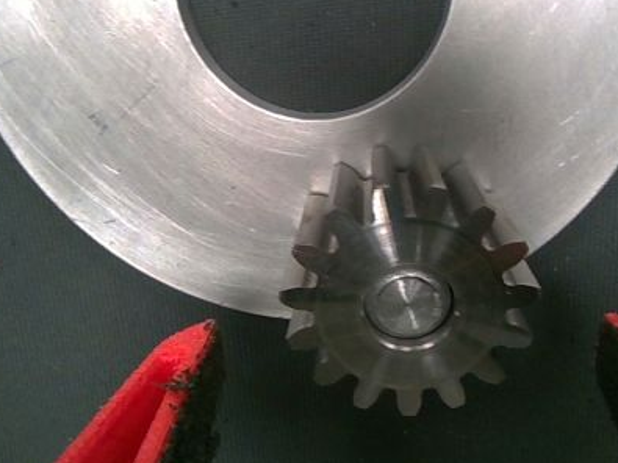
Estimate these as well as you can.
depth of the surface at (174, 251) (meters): 0.128
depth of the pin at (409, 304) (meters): 0.098
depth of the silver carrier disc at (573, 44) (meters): 0.106
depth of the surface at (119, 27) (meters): 0.113
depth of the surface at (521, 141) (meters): 0.113
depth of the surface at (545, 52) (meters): 0.107
